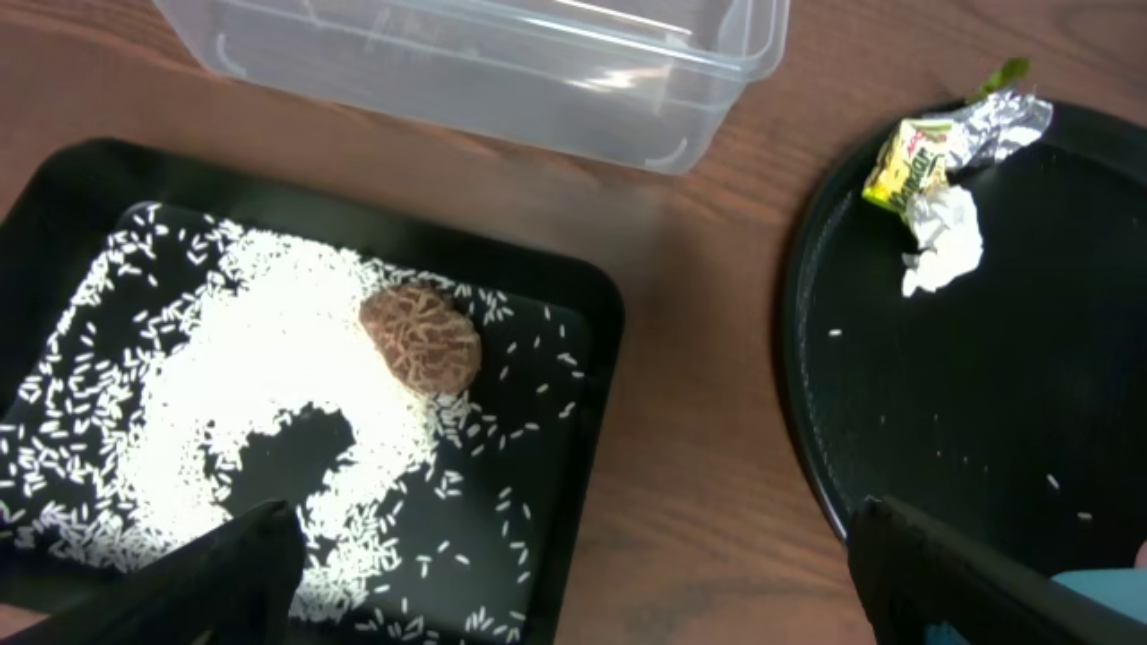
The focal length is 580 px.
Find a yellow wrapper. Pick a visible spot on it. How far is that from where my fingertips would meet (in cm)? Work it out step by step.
Where the fingertips would meet: pixel (571, 529), depth: about 9.5 cm
Yellow wrapper: pixel (909, 167), depth: about 32.4 cm
Ahead = object depth - fingertip depth = 32.4 - 9.5 = 22.9 cm
Right of the fingertips: about 18.7 cm
Down from the fingertips: about -12.1 cm
Distance = sqrt(ahead^2 + right^2 + down^2) = sqrt(22.9^2 + 18.7^2 + (-12.1)^2) = 31.9 cm
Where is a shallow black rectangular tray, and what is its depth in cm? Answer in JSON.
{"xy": [104, 176], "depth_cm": 27.9}
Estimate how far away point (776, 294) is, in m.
0.32
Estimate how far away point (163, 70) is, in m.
0.33
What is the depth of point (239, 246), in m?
0.29
